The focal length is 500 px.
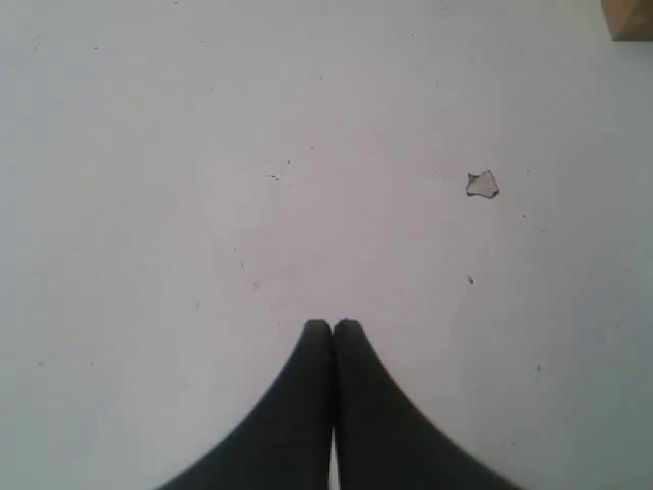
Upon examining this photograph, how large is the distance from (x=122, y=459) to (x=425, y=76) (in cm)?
31.8

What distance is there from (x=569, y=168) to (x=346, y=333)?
27.8 cm

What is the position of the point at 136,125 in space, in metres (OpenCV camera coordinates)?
(-0.143, -0.089, 0.379)

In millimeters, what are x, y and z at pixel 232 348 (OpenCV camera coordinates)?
(-55, 61, 298)

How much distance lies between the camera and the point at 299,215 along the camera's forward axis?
332 millimetres

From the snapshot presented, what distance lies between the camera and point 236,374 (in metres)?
0.291

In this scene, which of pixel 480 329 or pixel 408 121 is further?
pixel 408 121

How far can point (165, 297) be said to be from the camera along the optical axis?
31.6 cm

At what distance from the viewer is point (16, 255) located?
0.340 meters

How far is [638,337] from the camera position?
28.1 cm

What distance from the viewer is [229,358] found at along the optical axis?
0.969 ft

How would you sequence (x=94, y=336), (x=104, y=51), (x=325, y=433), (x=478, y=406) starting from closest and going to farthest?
(x=325, y=433)
(x=478, y=406)
(x=94, y=336)
(x=104, y=51)

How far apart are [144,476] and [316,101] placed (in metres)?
0.264

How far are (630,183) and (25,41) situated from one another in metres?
0.485

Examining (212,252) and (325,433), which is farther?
(212,252)

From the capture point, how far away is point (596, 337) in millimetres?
283

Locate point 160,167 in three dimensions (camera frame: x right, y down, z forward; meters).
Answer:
(-0.118, -0.055, 0.360)

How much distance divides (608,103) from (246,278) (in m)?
0.275

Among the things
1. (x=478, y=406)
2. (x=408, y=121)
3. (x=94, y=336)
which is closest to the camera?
(x=478, y=406)

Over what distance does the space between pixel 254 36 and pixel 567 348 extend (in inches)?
12.69

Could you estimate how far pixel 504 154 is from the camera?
338mm

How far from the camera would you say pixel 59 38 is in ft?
1.407
